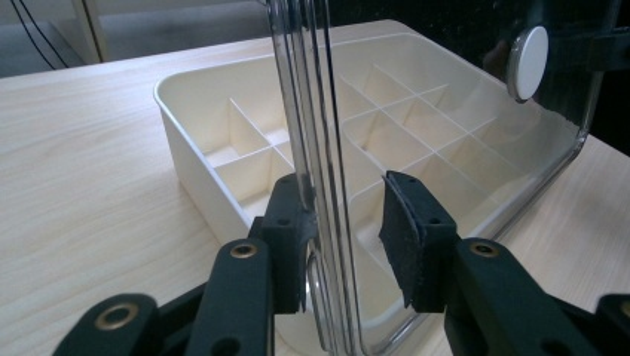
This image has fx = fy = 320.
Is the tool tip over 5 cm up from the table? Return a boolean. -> true
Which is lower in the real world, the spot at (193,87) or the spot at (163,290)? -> spot at (163,290)
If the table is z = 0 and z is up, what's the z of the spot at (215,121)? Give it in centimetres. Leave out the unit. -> 3.2
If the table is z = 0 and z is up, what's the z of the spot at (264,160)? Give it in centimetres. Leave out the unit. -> 4.0
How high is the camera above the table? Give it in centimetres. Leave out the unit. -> 20.5
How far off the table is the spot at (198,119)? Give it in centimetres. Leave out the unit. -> 3.8
